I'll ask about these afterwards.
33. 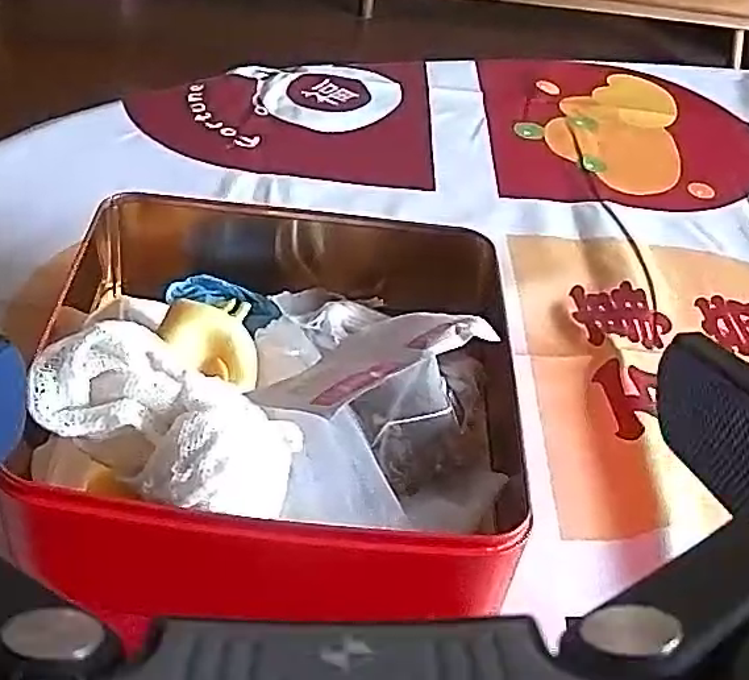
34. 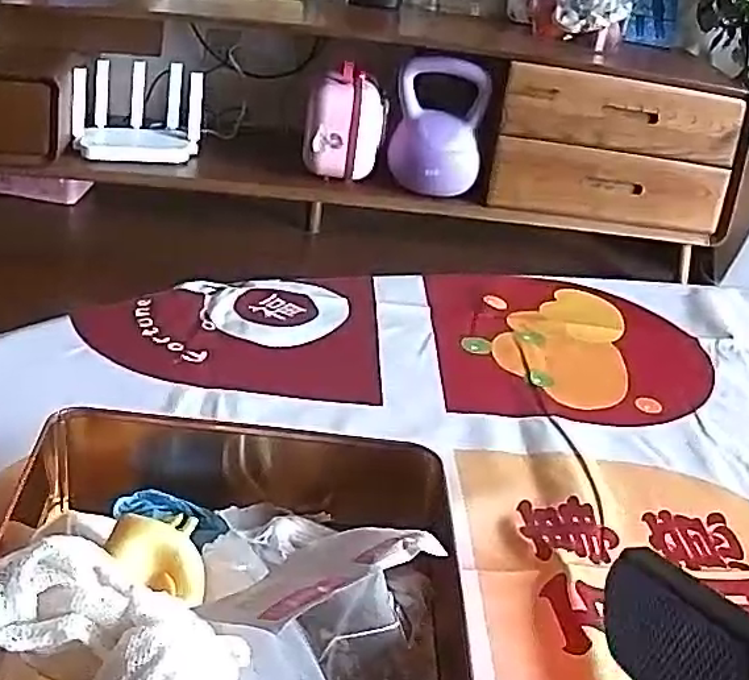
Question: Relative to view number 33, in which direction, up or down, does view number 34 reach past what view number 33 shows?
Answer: up

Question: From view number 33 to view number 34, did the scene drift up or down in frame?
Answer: down

